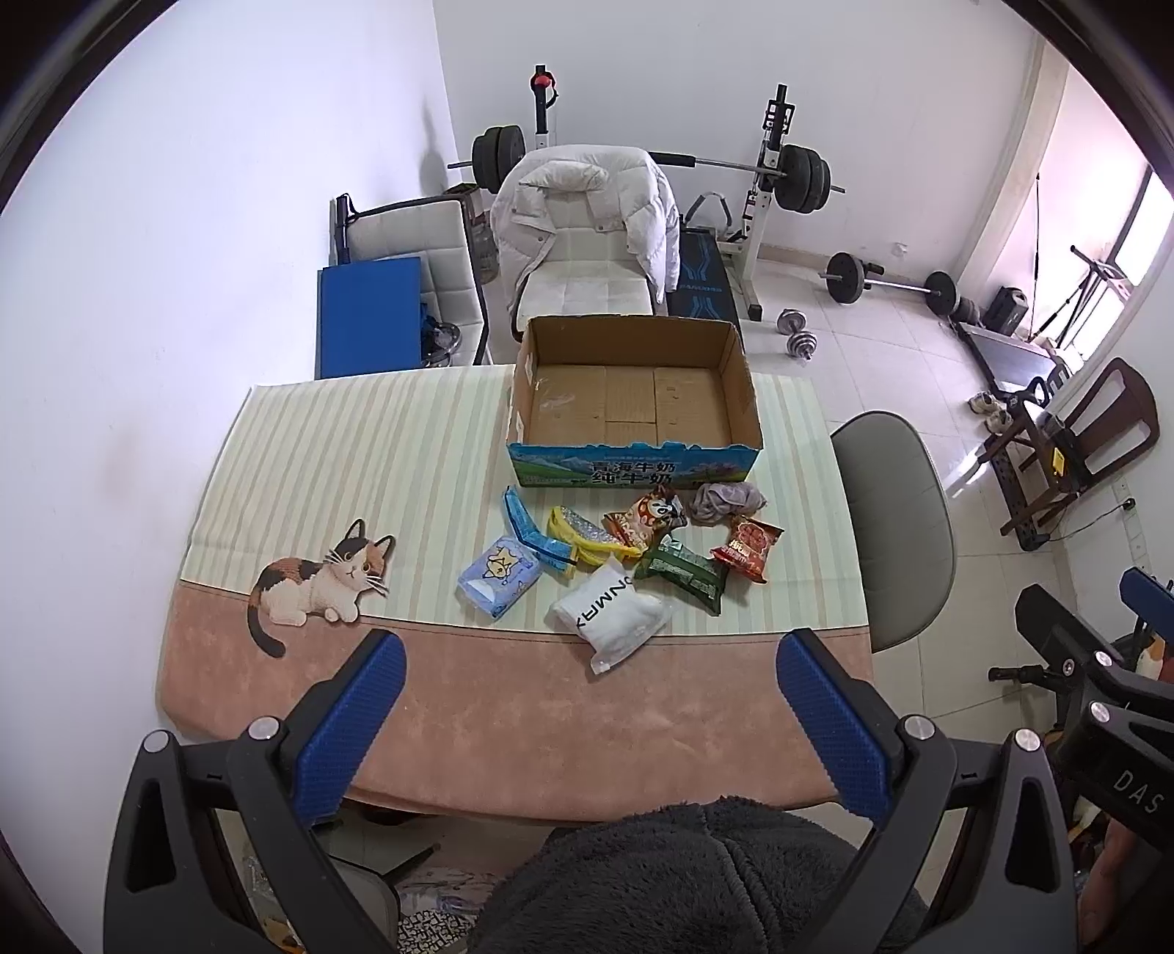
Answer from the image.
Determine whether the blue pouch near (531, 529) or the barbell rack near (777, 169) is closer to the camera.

The blue pouch

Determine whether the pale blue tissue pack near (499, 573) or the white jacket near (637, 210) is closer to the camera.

The pale blue tissue pack

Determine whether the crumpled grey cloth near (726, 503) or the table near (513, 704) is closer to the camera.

The table

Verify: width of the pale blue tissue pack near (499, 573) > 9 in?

No

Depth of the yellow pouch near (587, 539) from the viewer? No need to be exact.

Approximately 56 cm

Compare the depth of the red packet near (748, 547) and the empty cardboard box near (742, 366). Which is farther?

The empty cardboard box

